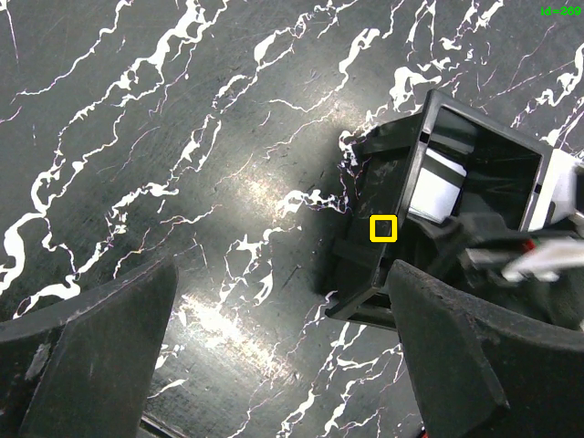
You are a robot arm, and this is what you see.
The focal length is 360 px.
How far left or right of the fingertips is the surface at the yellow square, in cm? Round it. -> right 7cm
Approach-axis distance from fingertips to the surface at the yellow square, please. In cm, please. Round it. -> 8cm
